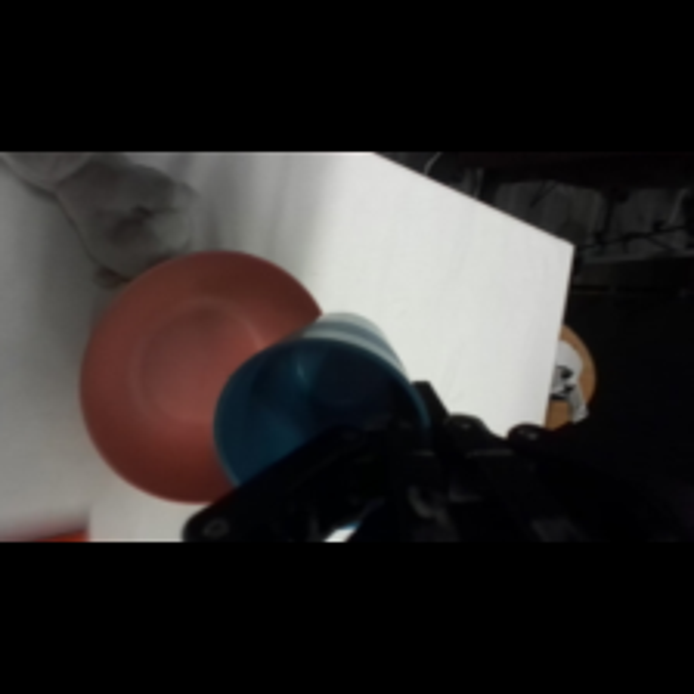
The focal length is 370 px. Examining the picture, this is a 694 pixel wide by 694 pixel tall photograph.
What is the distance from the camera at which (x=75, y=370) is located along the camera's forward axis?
25.8 cm

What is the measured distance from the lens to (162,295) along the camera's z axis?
0.263 meters

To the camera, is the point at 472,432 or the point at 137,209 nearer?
the point at 472,432

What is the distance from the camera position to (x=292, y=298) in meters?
0.299

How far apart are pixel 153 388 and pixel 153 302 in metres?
0.067

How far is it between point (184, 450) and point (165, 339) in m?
0.086

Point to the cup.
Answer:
(302, 407)

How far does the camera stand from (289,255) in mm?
343

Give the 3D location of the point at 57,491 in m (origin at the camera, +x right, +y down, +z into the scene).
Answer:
(-0.201, 0.096, 0.258)

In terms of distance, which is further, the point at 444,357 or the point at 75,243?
the point at 444,357

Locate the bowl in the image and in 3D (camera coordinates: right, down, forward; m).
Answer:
(178,373), at (-0.132, 0.017, 0.291)

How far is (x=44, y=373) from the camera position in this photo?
0.816ft

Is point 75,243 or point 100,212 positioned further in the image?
point 75,243

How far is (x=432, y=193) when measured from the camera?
1.443ft

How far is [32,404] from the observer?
247 mm

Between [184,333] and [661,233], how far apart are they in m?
2.677

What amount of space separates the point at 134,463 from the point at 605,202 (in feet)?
8.269

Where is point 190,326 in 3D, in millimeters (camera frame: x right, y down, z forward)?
(-123, -19, 293)

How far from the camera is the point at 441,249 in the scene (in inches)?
18.13
